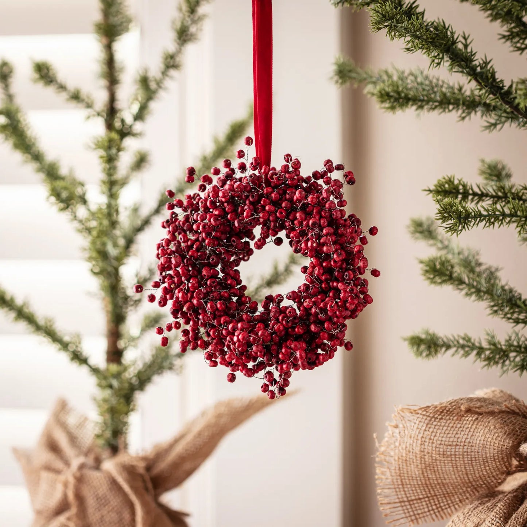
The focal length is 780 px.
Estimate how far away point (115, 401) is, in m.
0.552
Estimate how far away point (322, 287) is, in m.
0.410
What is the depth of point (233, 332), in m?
0.412
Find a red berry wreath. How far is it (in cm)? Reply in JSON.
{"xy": [228, 244], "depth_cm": 42.3}
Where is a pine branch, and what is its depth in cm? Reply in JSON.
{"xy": [421, 93], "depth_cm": 45.4}
